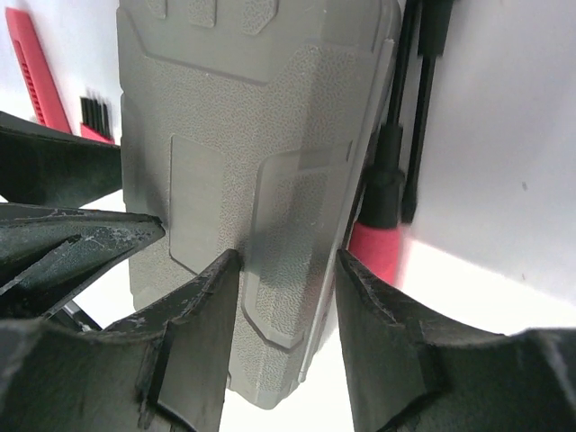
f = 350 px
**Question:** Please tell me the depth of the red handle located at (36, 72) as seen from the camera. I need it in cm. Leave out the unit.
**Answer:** 28

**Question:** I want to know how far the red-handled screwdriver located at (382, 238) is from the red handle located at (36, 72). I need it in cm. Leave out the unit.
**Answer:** 30

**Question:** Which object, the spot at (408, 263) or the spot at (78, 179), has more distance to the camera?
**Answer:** spot at (78, 179)

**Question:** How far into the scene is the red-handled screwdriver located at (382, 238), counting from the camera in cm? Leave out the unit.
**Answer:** 15

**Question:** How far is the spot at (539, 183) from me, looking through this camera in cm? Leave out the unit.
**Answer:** 12

